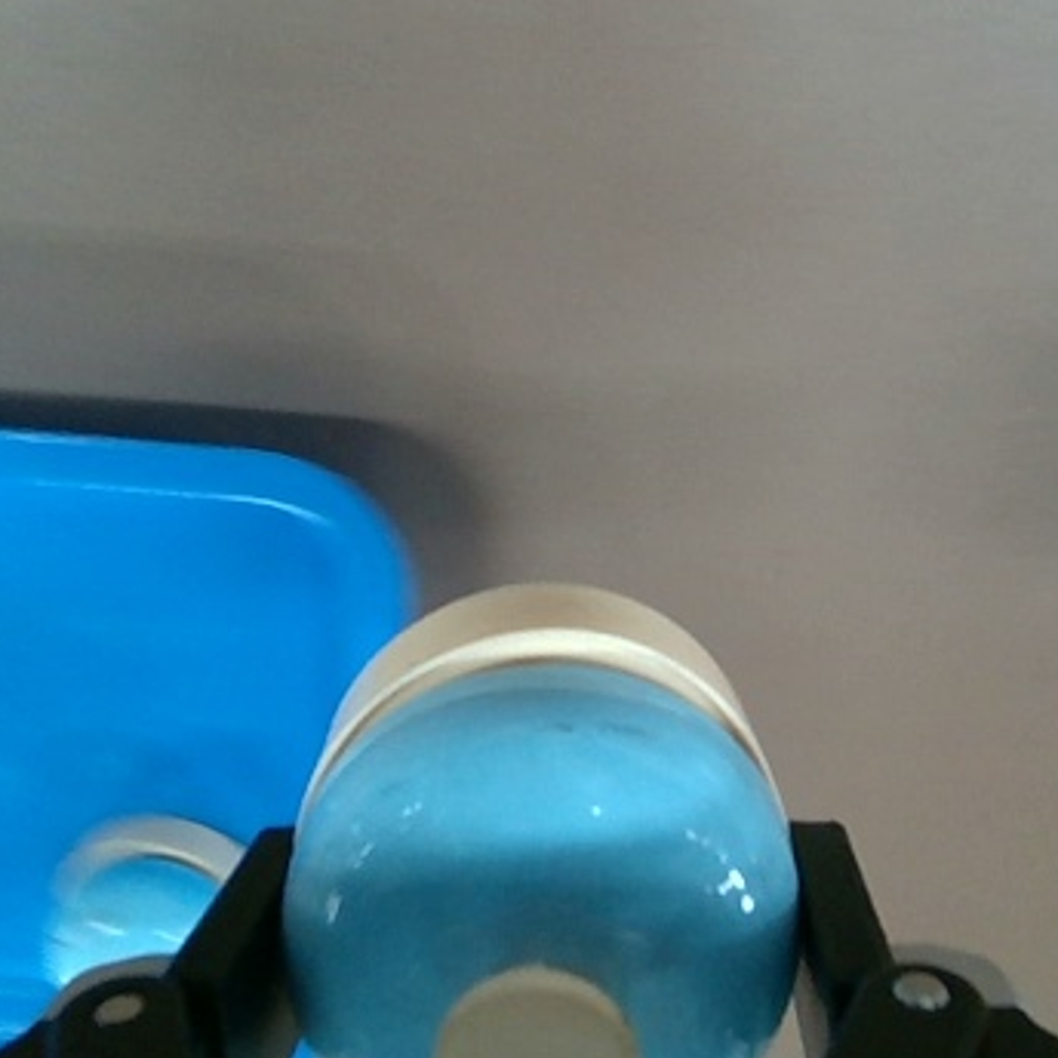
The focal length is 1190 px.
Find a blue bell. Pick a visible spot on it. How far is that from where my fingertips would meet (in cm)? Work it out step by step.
Where the fingertips would meet: pixel (550, 875), depth: about 16.4 cm
Blue bell: pixel (545, 884), depth: about 11.9 cm
Forward = object depth - fingertip depth = 11.9 - 16.4 = -4.5 cm
Right of the fingertips: about 0.3 cm
Down from the fingertips: about -1.5 cm
Straight-line distance = sqrt(forward^2 + right^2 + down^2) = sqrt((-4.5)^2 + 0.3^2 + (-1.5)^2) = 4.8 cm
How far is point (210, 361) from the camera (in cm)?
31.2
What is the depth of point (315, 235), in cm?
29.9
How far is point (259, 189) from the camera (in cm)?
29.5
